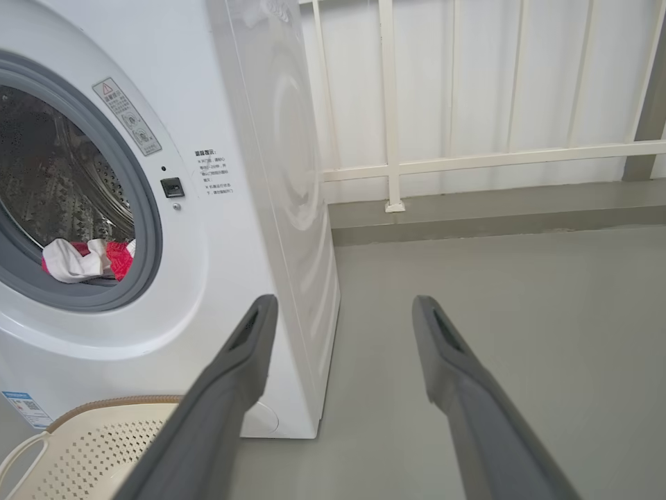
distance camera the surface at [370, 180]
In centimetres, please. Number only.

128.0

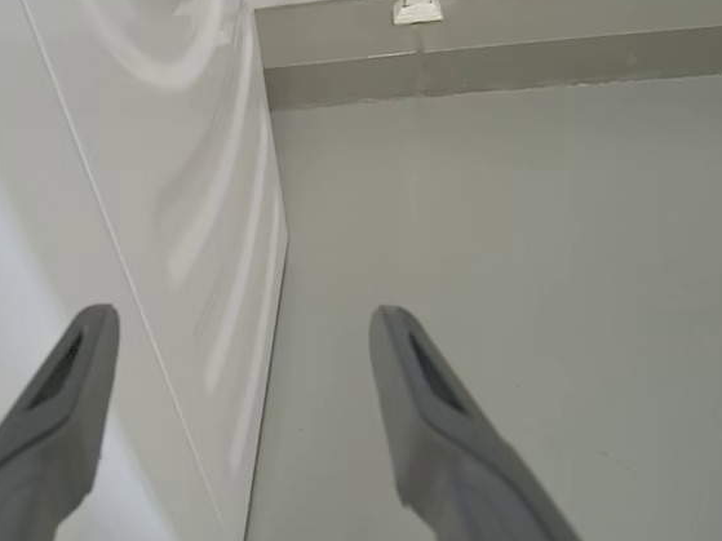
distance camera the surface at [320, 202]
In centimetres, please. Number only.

80.0

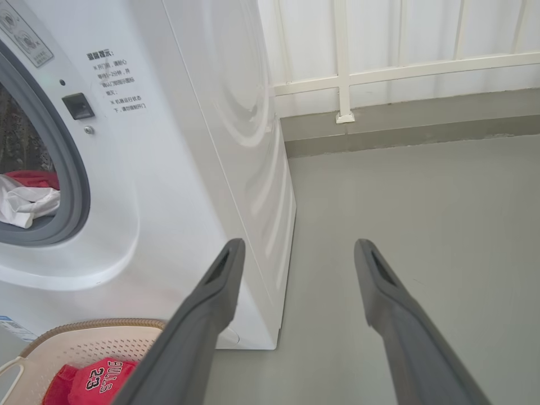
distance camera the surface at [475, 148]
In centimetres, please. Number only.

87.0

